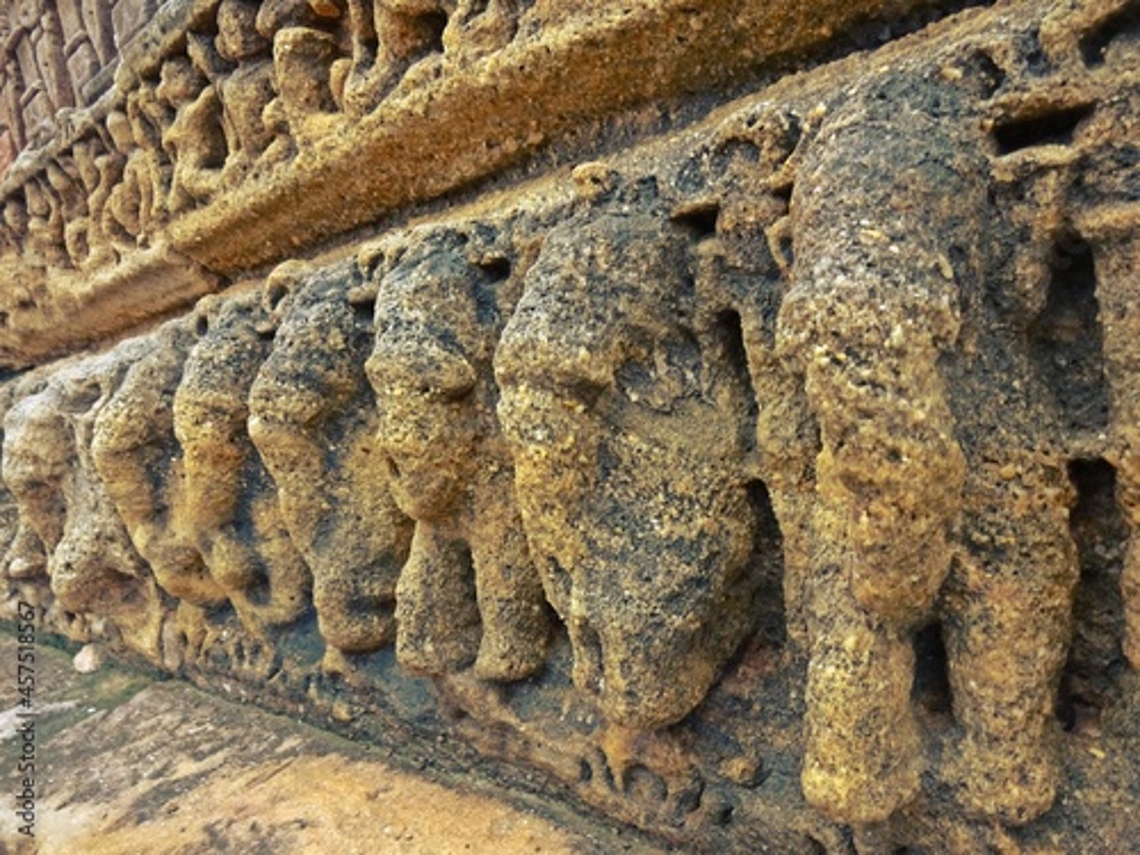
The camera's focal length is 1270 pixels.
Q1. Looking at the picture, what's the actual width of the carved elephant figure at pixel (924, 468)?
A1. roughly 0.124 meters

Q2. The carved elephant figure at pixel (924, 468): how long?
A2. roughly 0.300 meters

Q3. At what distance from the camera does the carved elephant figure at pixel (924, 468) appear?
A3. roughly 0.498 meters

